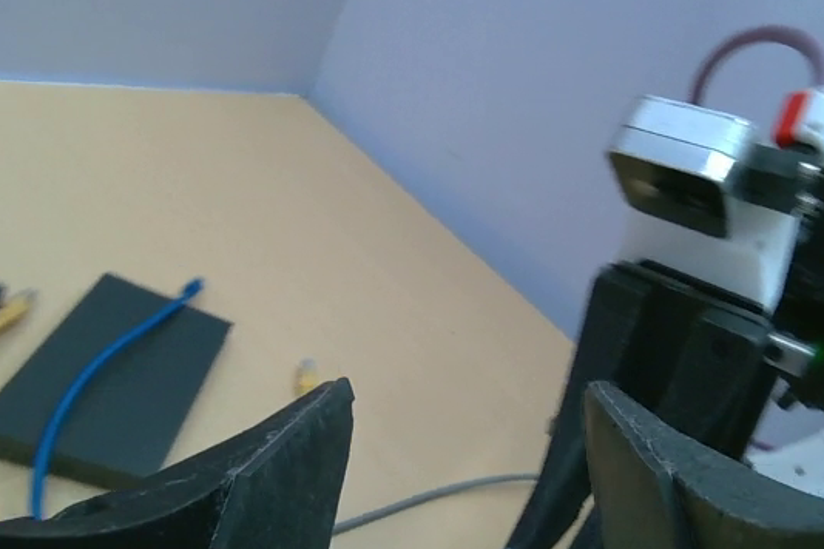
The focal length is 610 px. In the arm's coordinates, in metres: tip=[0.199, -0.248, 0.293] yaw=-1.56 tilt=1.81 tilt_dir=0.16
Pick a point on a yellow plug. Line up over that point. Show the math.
Yellow plug: pixel (17, 304)
Going straight down, the gripper lands: below the picture
Offset right in the picture: about -0.209 m
Offset up in the picture: about 0.229 m
Picture right, in the arm's axes = (cos(yaw), sin(yaw)) = (cos(-1.56), sin(-1.56)) = (0.011, -1.000)
Picture up, in the arm's axes = (-sin(yaw), cos(yaw)) = (1.000, 0.011)
Move = offset right * picture right + offset up * picture up = -0.209 * (0.011, -1.000) + 0.229 * (1.000, 0.011) = (0.227, 0.212) m
Target = tip + move = (0.199, -0.248) + (0.227, 0.212) = (0.426, -0.036) m
Length of the move = sqrt(0.227^2 + 0.212^2) = 0.311 m
Lined up to begin with (within 0.02 m)? 0.311 >= 0.02, so no
